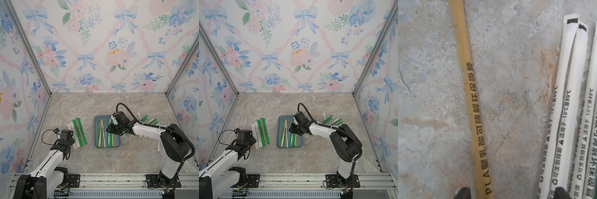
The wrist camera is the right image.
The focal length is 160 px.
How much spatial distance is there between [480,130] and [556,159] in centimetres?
6.4

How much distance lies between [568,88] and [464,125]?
0.092m

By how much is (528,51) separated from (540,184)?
0.341 ft

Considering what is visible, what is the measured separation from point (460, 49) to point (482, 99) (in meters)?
0.041

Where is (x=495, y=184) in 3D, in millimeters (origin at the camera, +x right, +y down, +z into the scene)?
(-1, 59, 115)

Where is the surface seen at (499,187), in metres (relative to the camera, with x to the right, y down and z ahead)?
(0.002, 0.061, 0.115)

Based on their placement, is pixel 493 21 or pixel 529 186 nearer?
pixel 529 186

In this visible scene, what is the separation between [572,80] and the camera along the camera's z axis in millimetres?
134

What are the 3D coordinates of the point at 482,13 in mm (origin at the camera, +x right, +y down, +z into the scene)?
(-13, -71, 143)

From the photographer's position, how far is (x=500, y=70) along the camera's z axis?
13.4 centimetres

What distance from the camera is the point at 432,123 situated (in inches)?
4.70

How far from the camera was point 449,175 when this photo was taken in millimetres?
113

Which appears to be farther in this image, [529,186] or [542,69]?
[542,69]

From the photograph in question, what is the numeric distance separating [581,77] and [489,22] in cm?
9.4

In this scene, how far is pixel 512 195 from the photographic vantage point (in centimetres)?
11.5

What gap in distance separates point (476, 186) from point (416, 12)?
0.440ft

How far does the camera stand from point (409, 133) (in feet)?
0.381

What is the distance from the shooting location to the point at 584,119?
0.422ft

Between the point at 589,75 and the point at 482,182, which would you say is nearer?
the point at 482,182

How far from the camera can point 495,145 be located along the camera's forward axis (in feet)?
0.397

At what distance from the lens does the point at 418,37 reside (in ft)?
0.432
